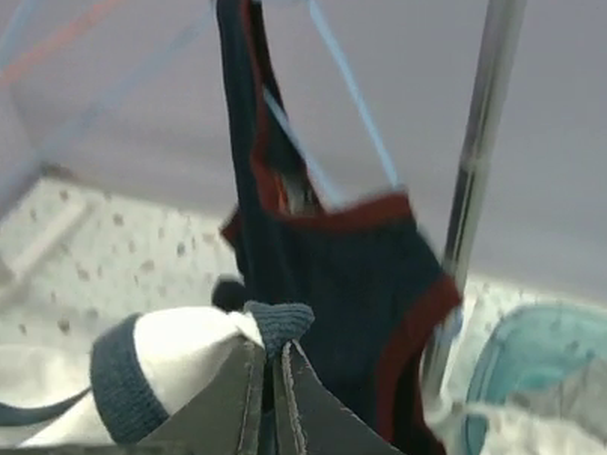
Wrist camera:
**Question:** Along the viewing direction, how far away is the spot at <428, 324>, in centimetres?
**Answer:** 33.0cm

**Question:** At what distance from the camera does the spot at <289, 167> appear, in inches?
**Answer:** 18.9in

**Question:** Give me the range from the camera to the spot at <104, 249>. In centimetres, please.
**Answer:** 85.0cm

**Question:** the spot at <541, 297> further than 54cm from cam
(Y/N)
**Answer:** Y

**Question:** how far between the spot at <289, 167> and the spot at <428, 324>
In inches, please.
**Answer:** 7.8in

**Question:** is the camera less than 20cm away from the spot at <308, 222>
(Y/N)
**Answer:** N

